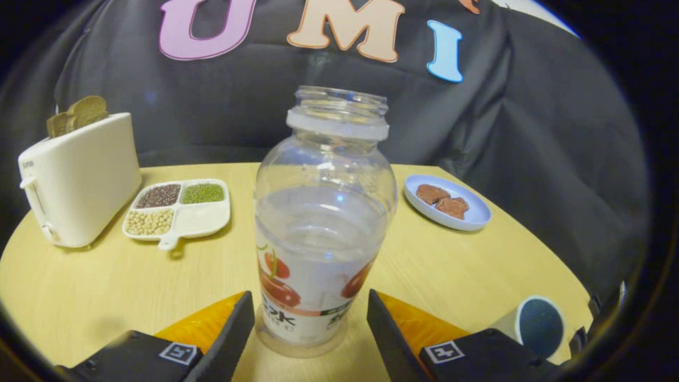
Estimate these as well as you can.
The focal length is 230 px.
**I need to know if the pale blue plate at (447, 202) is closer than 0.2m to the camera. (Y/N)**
N.

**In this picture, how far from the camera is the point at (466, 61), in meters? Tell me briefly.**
The point at (466, 61) sits about 0.670m away.

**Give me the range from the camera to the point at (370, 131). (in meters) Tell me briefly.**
0.083m.

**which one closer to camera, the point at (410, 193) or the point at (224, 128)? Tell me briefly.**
The point at (410, 193) is in front.

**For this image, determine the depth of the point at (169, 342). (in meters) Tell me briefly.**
I'd estimate 0.052m.

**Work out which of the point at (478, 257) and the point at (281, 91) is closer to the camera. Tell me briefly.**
The point at (478, 257) is the nearer one.

